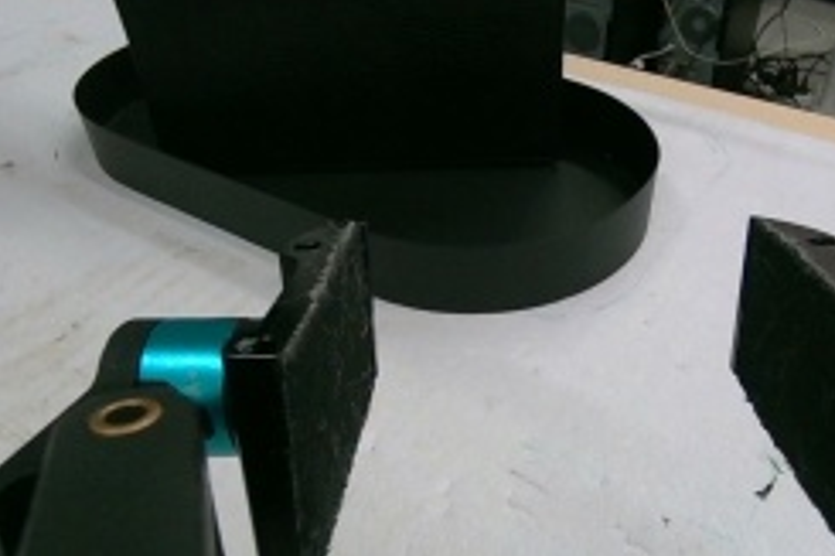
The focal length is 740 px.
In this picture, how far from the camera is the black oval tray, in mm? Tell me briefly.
The depth of the black oval tray is 309 millimetres.

